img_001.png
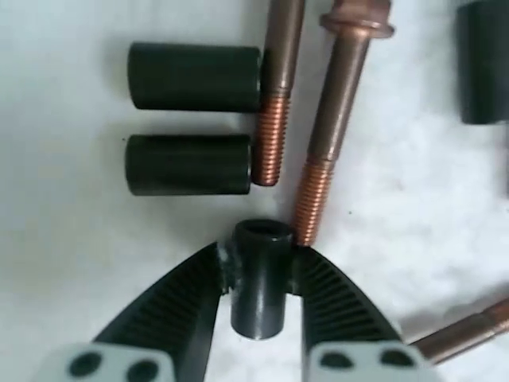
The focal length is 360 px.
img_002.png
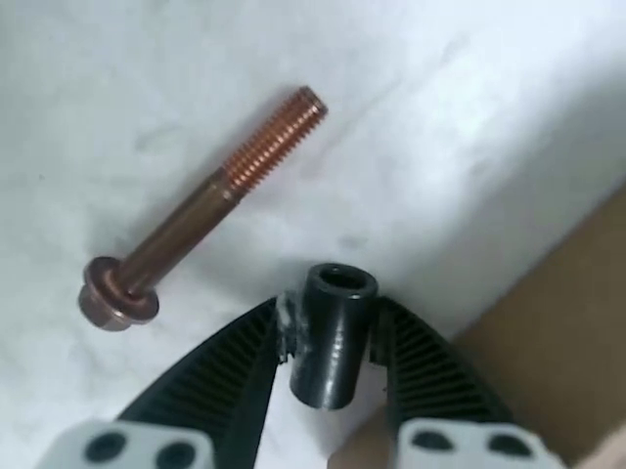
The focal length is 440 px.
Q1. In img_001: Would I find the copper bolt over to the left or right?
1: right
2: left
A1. 1

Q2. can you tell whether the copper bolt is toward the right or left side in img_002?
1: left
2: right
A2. 1

